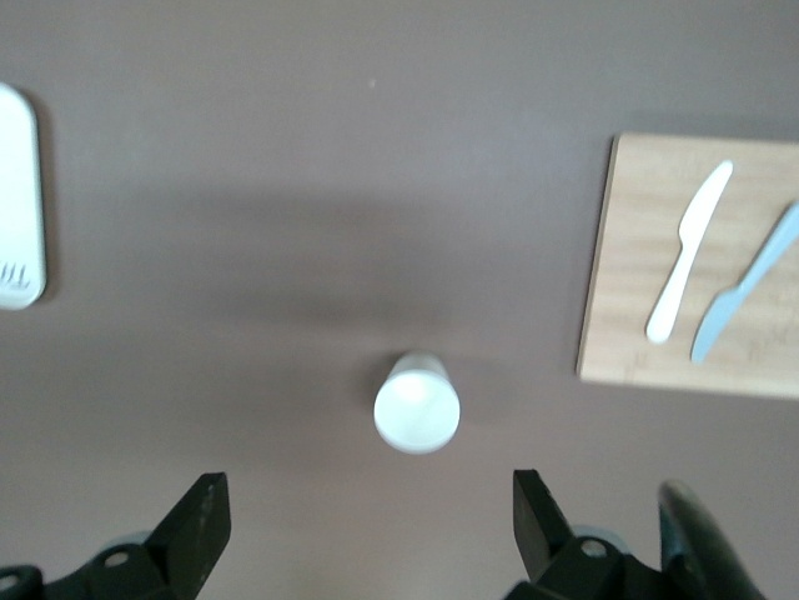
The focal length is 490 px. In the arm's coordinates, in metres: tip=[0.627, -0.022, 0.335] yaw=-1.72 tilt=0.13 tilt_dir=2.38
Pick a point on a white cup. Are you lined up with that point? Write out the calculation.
White cup: pixel (417, 406)
Going straight down, the gripper lands at: (414, 286)
Offset right in the picture: about 0.006 m
Offset up in the picture: about -0.095 m
Picture right, in the arm's axes = (cos(yaw), sin(yaw)) = (cos(-1.72), sin(-1.72)) = (-0.149, -0.989)
Picture up, in the arm's axes = (-sin(yaw), cos(yaw)) = (0.989, -0.149)
Move = offset right * picture right + offset up * picture up = 0.006 * (-0.149, -0.989) + (-0.095) * (0.989, -0.149) = (-0.095, 0.008) m
New position = tip + move = (0.627, -0.022) + (-0.095, 0.008) = (0.532, -0.014) m
Length of the move = sqrt((-0.095)^2 + 0.008^2) = 0.095 m
Lined up (within 0.02 m)? 0.095 >= 0.02, so no
